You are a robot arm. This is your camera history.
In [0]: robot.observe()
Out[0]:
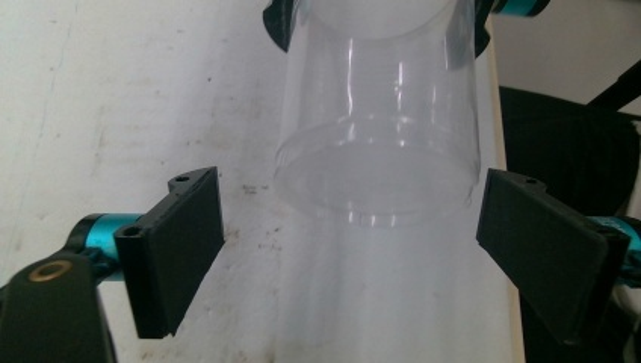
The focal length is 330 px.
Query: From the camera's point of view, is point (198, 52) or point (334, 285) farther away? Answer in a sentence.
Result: My answer is point (198, 52).
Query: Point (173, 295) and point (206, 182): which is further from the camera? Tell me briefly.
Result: Looks like point (206, 182).
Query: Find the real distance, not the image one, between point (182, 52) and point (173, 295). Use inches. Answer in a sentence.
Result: The distance is about 8.0 inches.
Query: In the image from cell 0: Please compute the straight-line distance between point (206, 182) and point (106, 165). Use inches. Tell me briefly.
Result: Roughly 5.7 inches.
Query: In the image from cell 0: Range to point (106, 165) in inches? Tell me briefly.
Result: 8.1 inches, roughly.
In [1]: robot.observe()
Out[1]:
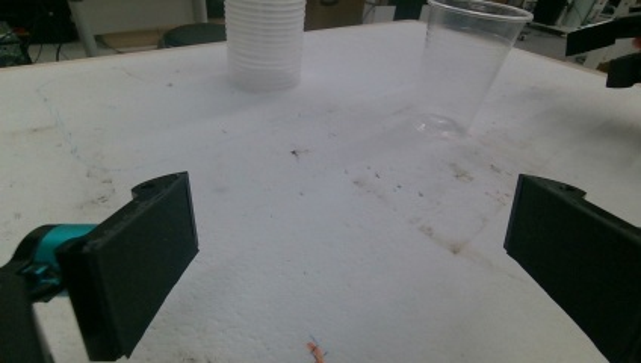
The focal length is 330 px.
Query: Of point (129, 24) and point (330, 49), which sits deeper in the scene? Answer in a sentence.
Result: That would be point (129, 24).
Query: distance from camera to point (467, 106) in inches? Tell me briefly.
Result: 10.4 inches, roughly.
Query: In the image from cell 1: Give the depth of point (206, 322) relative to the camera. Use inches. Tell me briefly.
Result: Looks like 5.1 inches.
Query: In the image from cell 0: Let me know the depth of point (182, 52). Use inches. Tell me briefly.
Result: Estimated at 9.1 inches.
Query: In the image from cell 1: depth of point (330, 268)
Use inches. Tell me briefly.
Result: Maybe 6.1 inches.
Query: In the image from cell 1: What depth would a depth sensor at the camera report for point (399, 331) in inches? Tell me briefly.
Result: About 5.3 inches from the camera.
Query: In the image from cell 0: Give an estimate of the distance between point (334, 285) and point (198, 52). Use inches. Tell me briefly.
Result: About 7.2 inches apart.
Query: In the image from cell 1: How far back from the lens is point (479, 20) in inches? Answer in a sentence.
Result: That's 8.4 inches.
